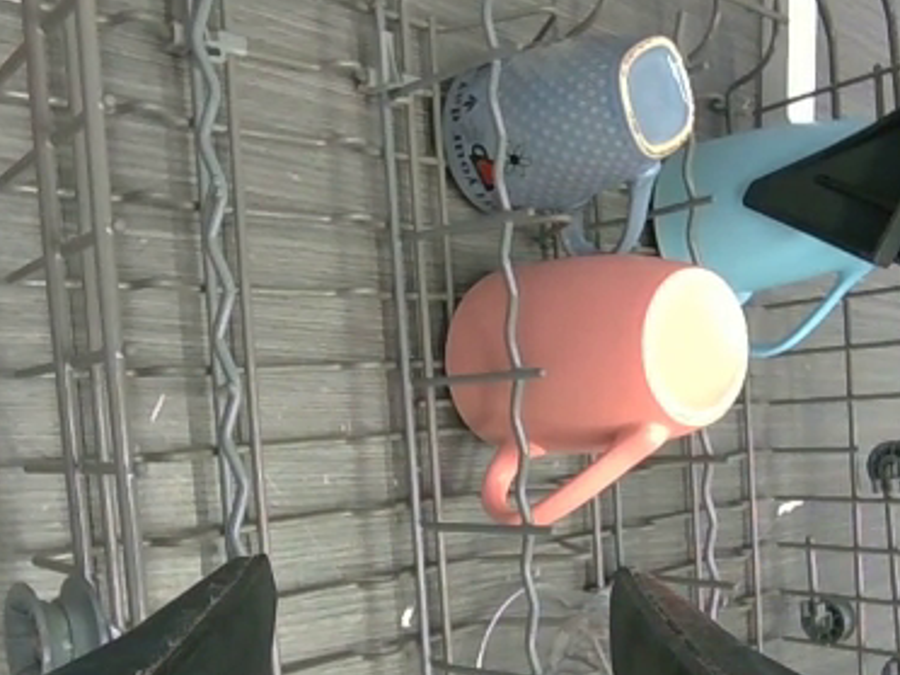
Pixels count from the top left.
Which half of a non-mirrored copy of this photo contains the pink mug located at <637, 337>, left or right?
Answer:
right
If the arm jogs its gripper a bit to the left in the camera image, does that move it away from or toward the light blue mug located at <756, 252>?
Answer:
away from
If the image were rotated by four quarter turns, would the light blue mug located at <756, 252> sit on the right or left?
Answer:
right
If this photo were printed and then turned round through a full circle, which side would the pink mug located at <637, 337> be on, right or left?
Answer:
right
